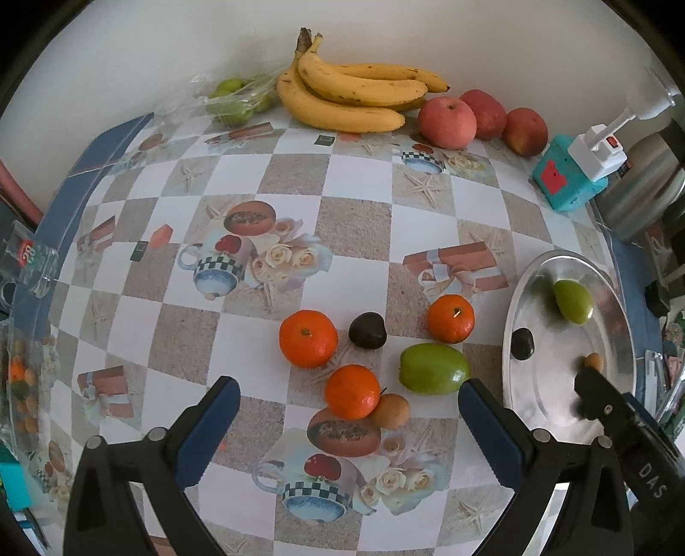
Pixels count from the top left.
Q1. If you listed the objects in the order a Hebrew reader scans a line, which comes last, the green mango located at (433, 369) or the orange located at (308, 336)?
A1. the orange

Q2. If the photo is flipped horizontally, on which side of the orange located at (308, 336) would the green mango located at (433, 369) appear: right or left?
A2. left

